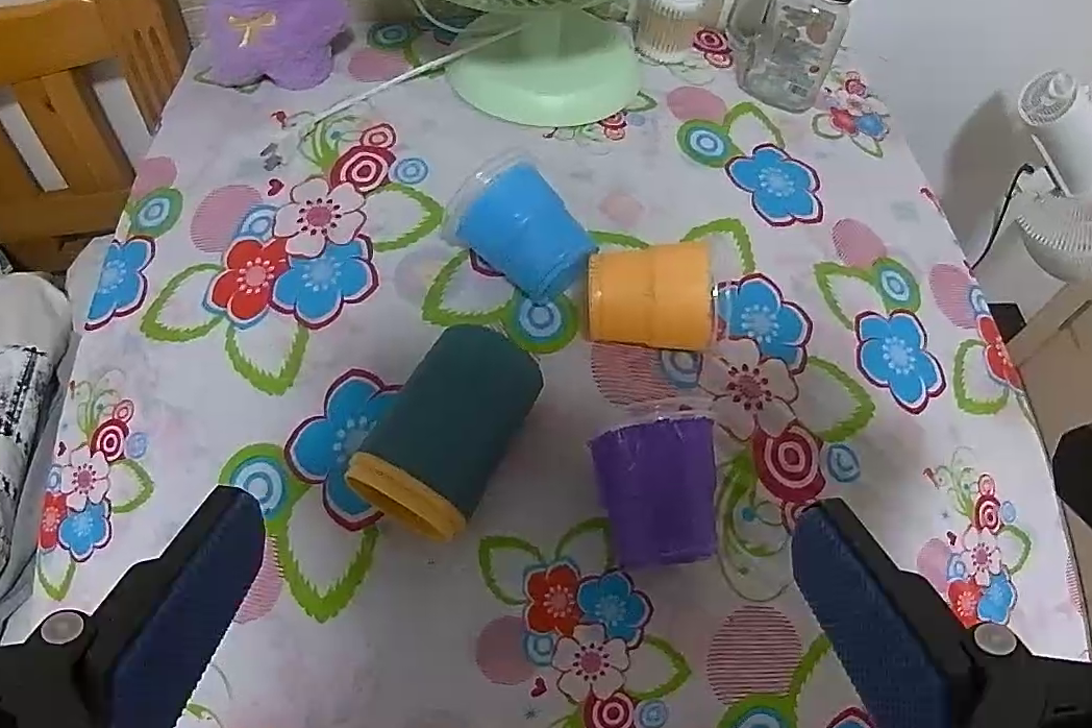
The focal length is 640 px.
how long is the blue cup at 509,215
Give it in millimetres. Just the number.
93
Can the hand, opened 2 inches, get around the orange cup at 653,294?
No
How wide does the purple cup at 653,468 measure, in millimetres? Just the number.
60
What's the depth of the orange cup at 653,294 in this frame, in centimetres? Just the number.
36.7
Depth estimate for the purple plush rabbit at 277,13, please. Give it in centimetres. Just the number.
47.5
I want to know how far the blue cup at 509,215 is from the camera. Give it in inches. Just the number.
15.4
